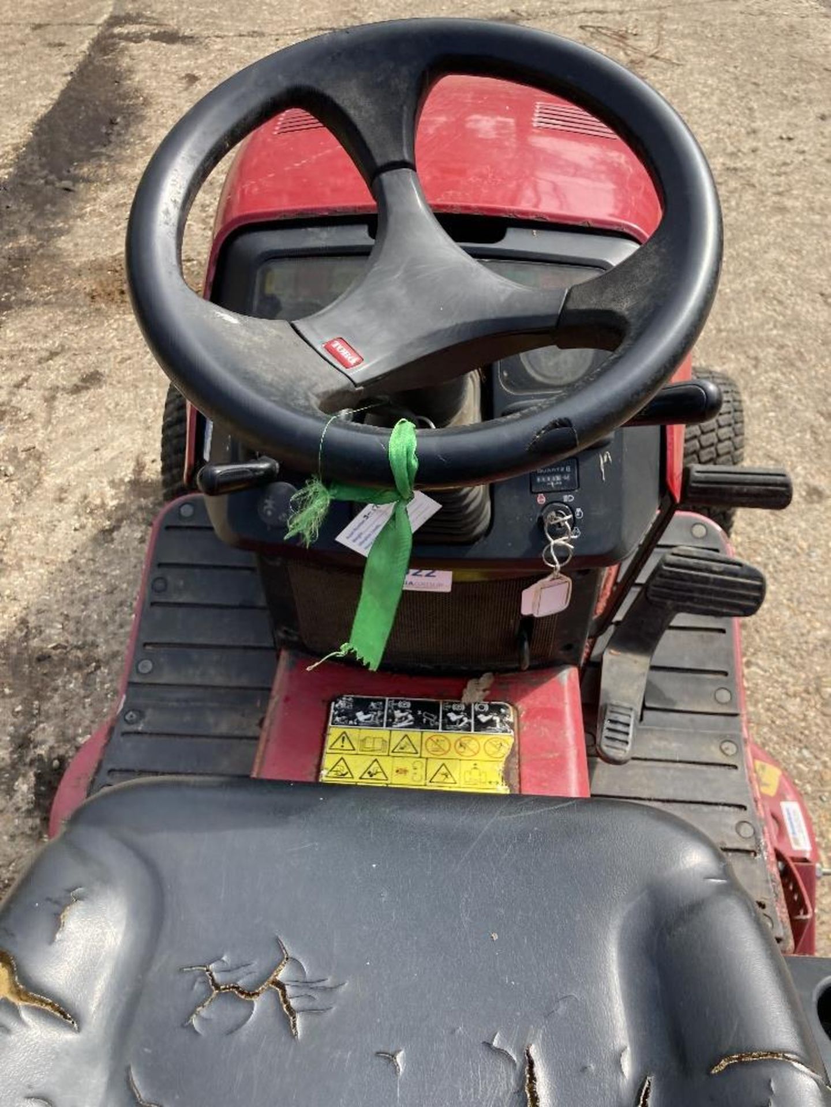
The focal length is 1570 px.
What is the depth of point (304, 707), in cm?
133.3
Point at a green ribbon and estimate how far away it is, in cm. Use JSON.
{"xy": [381, 549], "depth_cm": 101.7}
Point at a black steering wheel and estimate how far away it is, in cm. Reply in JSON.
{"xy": [423, 263], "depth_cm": 108.3}
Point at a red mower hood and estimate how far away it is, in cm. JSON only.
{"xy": [455, 166], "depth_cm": 136.7}
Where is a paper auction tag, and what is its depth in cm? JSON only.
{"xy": [378, 518], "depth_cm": 111.1}
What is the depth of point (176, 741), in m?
1.549
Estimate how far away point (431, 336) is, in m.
1.042
